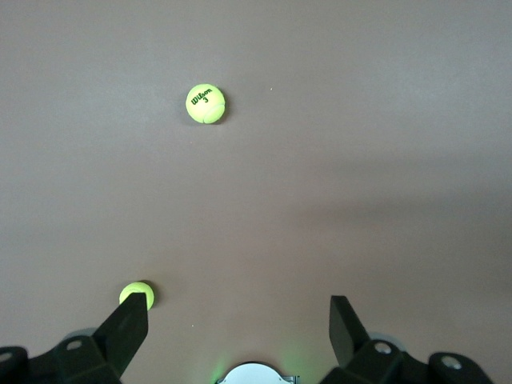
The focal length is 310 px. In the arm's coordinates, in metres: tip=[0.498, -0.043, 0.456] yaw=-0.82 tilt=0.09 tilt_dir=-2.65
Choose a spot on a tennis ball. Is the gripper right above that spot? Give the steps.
Tennis ball: at (205, 104)
Going straight down, the gripper lands at: (258, 185)
Error right in the picture ≈ -0.087 m
Error up in the picture ≈ 0.152 m
Picture right, in the arm's axes = (cos(yaw), sin(yaw)) = (cos(-0.82), sin(-0.82)) = (0.682, -0.731)
Picture up, in the arm's axes = (-sin(yaw), cos(yaw)) = (0.731, 0.682)
Move = error right × picture right + error up × picture up = -0.087 × (0.682, -0.731) + 0.152 × (0.731, 0.682) = (0.052, 0.167) m
New position = tip + move = (0.498, -0.043) + (0.052, 0.167) = (0.550, 0.124) m
Distance to move = √(0.052² + 0.167²) = 0.175 m
Lined up (within 0.02 m)? 0.175 ≥ 0.02, so no
